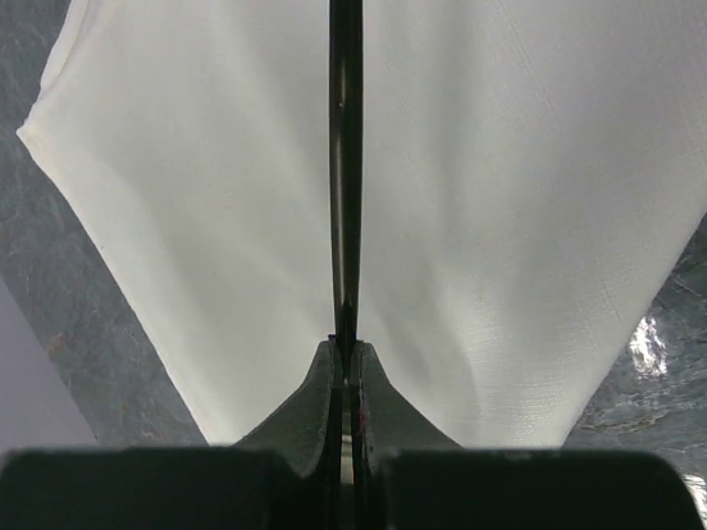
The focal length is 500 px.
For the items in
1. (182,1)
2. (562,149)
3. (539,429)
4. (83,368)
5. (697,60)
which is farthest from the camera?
(83,368)

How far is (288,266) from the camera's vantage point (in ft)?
0.71

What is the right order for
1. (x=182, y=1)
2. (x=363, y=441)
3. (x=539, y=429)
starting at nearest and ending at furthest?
(x=363, y=441)
(x=539, y=429)
(x=182, y=1)

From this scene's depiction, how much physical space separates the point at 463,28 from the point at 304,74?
5.9 centimetres

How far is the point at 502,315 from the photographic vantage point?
0.17 meters

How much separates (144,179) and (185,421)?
18.1 centimetres

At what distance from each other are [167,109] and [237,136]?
0.04m

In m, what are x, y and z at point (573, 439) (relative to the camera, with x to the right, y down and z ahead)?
(0.075, 0.060, 0.168)

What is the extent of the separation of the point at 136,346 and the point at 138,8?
0.732 feet

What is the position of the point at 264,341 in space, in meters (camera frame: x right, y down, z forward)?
(-0.045, 0.038, 0.251)

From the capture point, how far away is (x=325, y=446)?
0.248ft

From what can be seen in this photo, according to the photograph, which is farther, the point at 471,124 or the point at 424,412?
the point at 424,412

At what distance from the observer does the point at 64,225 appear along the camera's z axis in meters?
0.34

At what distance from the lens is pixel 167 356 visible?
322mm

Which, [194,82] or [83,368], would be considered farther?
[83,368]

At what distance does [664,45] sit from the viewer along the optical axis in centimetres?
11.4

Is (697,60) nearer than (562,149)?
Yes

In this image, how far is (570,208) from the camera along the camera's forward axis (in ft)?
0.46

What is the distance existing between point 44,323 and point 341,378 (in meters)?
0.43

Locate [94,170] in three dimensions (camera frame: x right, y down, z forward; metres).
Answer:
(-0.145, -0.053, 0.281)

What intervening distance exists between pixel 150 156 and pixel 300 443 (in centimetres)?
20.9

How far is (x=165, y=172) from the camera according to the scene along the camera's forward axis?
244 millimetres

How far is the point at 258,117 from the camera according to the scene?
19.5 centimetres
